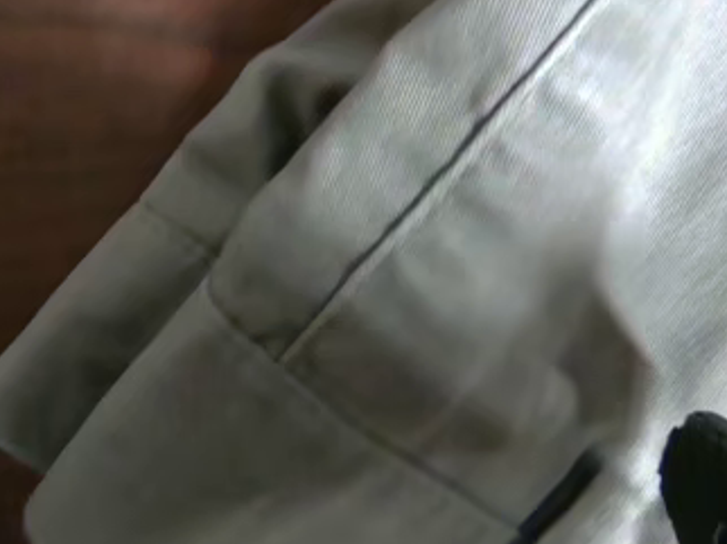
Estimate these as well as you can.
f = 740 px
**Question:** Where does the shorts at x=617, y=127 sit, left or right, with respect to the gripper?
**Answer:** right

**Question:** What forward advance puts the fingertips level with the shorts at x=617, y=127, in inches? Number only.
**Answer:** 0.2

